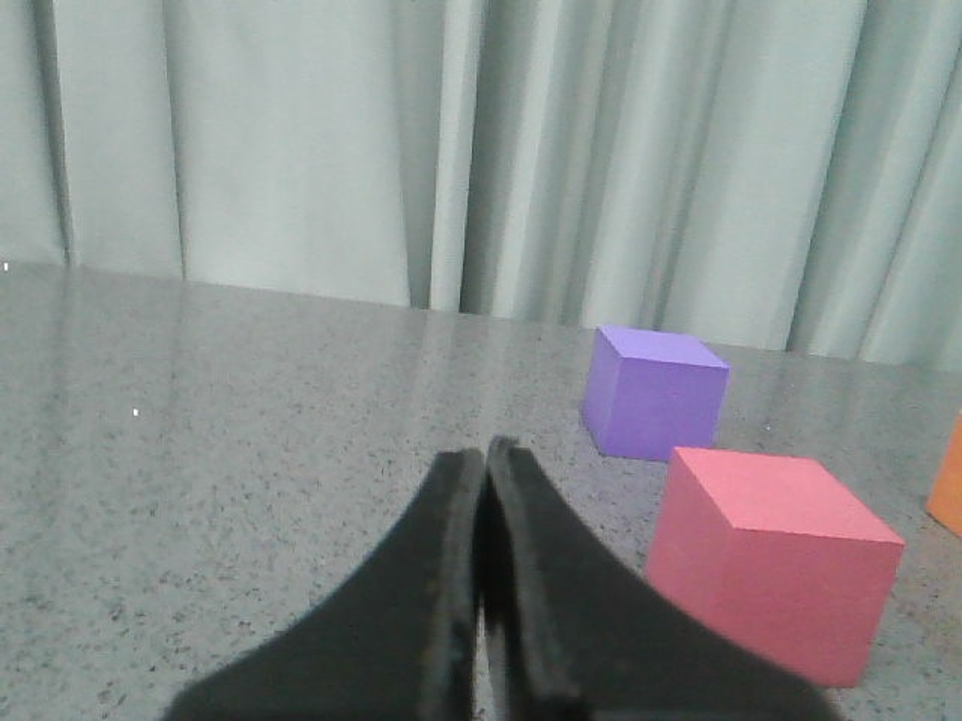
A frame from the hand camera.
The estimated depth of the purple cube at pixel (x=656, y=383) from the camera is 40.0 centimeters.
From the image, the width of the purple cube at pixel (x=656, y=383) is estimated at 8.0 centimeters.
